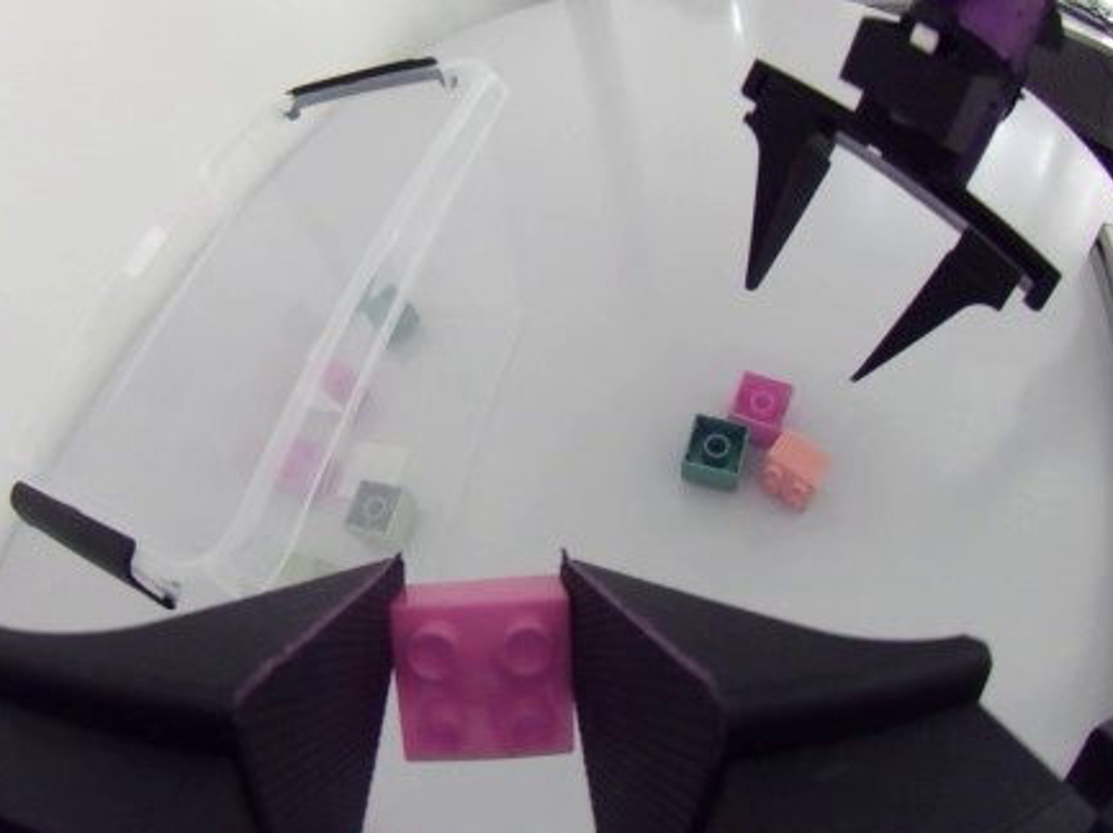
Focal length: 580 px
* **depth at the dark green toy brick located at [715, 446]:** 29.2 cm.
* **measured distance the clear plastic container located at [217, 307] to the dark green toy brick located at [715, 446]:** 29.8 cm.
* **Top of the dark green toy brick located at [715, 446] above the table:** 2.2 cm.
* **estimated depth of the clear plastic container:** 32.4 cm.
